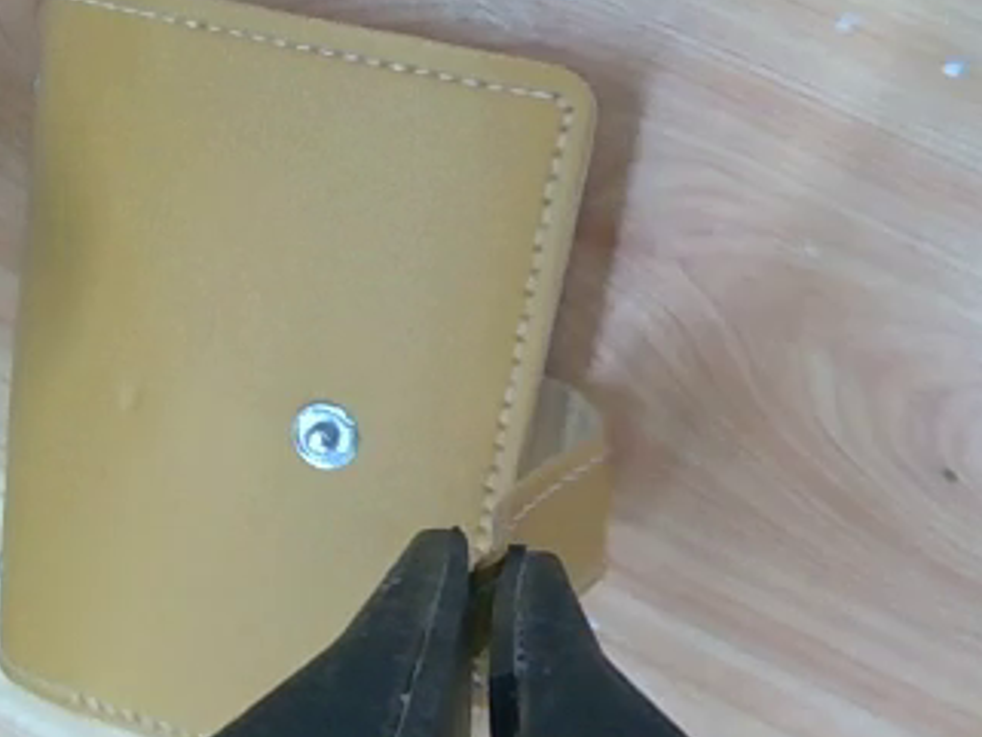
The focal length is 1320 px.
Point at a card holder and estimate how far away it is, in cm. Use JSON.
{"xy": [307, 185], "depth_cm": 17.6}
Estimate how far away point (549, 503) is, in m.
0.17
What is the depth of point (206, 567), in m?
0.19
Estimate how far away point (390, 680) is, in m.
0.10
